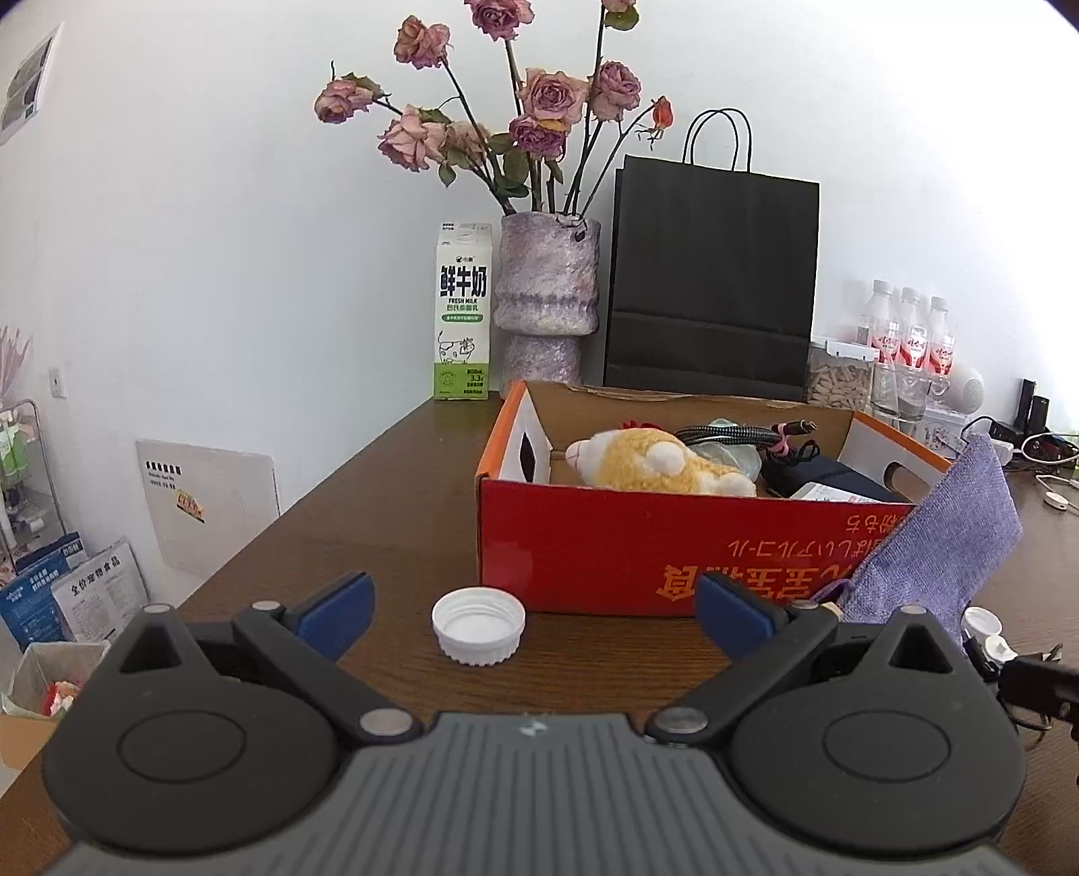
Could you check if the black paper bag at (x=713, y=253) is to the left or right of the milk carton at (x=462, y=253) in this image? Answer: right
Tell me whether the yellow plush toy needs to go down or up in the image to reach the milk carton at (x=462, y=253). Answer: up
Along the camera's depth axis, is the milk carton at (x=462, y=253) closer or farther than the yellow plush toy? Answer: farther
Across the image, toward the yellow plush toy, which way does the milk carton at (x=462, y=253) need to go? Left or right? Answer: right
